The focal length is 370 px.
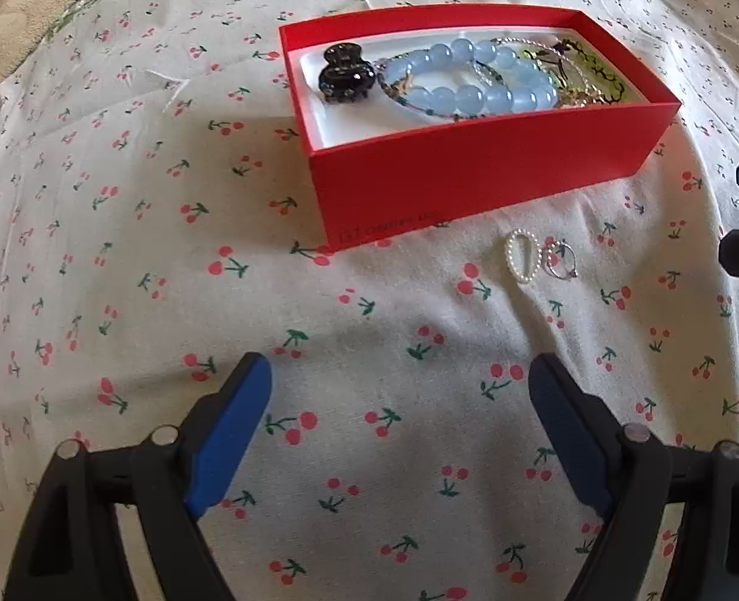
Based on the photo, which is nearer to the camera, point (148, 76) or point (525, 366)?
point (525, 366)

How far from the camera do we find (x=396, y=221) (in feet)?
0.47

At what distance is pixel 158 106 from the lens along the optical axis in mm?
182

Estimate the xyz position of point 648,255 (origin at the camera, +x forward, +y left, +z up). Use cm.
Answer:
(14.8, -14.0, 1.9)

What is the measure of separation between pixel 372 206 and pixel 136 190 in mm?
124

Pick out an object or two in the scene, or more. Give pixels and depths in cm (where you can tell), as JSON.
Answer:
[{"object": "blue bead bracelet", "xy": [474, 78]}, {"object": "small pearl ring", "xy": [521, 254]}, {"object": "silver ring", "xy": [561, 259]}, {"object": "red box", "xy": [474, 169], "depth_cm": 12.6}]

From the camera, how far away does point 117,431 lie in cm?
12.1

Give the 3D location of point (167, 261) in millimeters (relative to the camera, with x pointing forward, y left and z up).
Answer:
(135, 82, 14)

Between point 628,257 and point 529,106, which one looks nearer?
point 529,106

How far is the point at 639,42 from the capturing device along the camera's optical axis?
0.695 feet

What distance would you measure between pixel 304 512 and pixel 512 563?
0.08m

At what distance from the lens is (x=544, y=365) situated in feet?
0.33

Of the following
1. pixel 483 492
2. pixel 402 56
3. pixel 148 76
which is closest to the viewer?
pixel 483 492

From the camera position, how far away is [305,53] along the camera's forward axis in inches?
5.61

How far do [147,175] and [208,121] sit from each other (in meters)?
0.04

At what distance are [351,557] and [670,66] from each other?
0.39 meters

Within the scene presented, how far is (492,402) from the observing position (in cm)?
13.0

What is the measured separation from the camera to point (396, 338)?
136 millimetres
